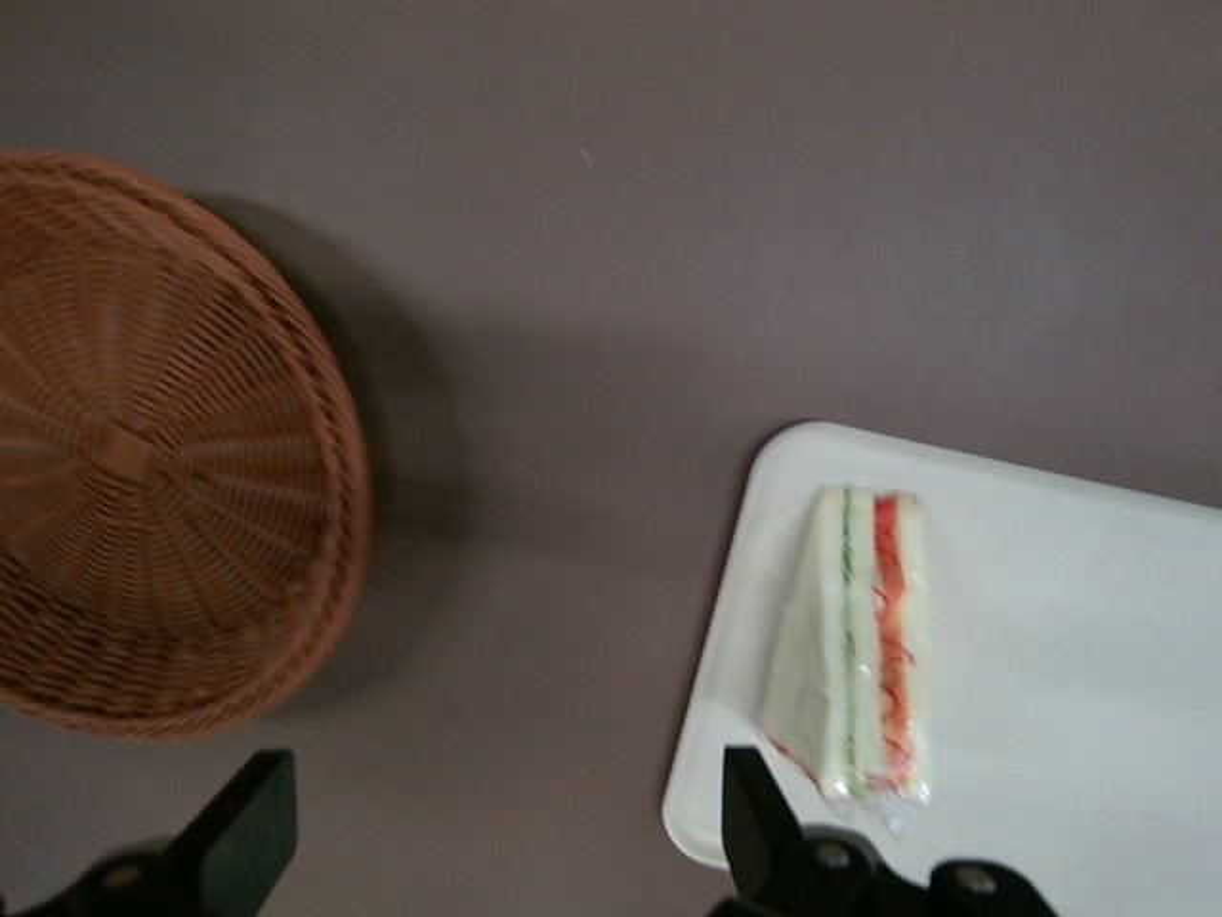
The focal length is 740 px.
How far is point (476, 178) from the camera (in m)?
0.36
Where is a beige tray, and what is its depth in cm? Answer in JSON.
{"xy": [1070, 669], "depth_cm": 39.1}
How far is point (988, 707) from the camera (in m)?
0.40
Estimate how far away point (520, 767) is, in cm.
43.3
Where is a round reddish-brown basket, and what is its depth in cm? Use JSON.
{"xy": [134, 461], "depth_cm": 40.1}
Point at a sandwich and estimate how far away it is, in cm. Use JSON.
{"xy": [858, 652], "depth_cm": 38.4}
